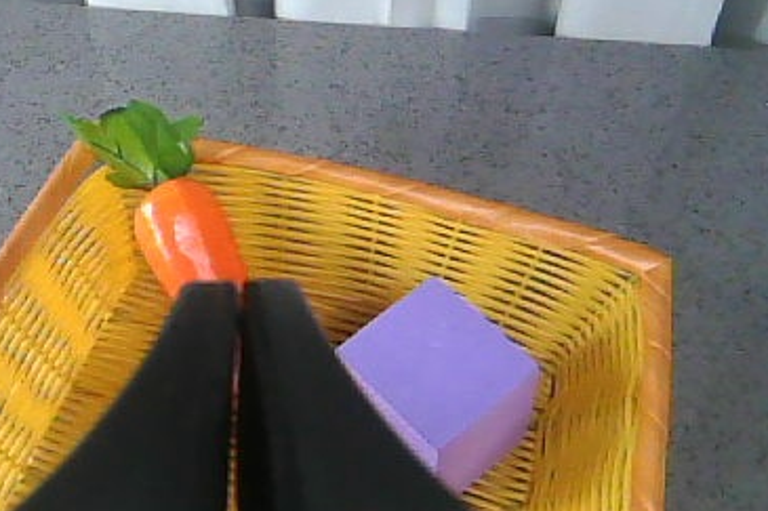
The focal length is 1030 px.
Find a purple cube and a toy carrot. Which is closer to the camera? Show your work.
Purple cube: pixel (438, 369), depth ≈ 42.4 cm
Toy carrot: pixel (182, 223), depth ≈ 48.0 cm
Depths: 42.4 < 48.0
Closer to the camera: purple cube
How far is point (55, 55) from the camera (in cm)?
67.7
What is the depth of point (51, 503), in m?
0.072
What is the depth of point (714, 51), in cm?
65.5
